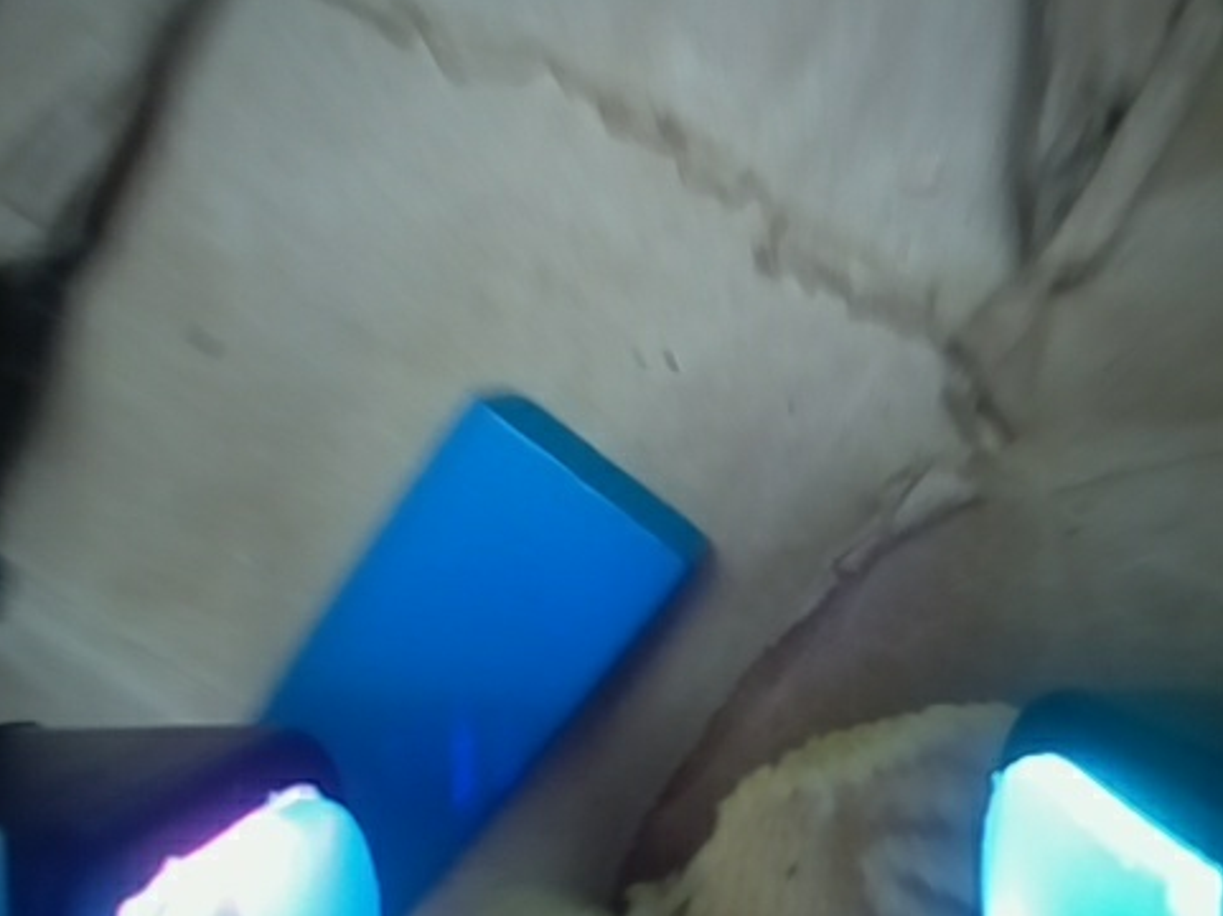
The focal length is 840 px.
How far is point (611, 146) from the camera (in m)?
0.096
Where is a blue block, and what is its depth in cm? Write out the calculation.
Position in the image: (522, 563)
Edge pixels: (353, 570), (553, 735)
Apparent size = √((553 - 353)² + (735 - 570)²) = 259 px
Actual size ≈ 2.9 cm
Distance = focal length × actual size / apparent size = 840 × 2.9 / 259 = 9.4 cm
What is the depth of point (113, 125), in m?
0.101
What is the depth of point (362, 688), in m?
0.095
